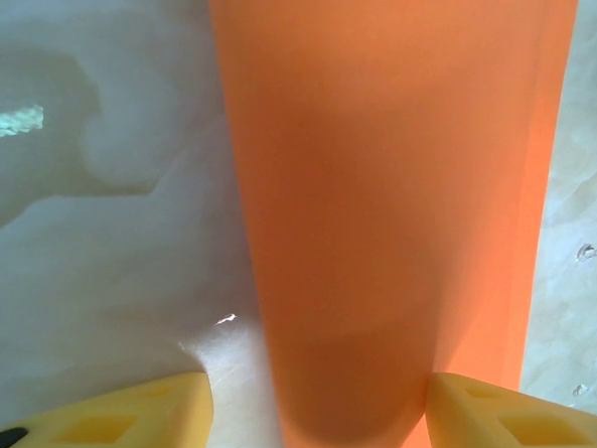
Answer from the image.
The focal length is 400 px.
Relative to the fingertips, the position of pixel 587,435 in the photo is lower.
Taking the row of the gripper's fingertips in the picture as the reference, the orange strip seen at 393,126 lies above it.
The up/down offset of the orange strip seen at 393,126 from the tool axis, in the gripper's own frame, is 58 millimetres up.
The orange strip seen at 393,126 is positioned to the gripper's right.
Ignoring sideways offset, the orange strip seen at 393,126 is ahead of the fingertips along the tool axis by 18 millimetres.
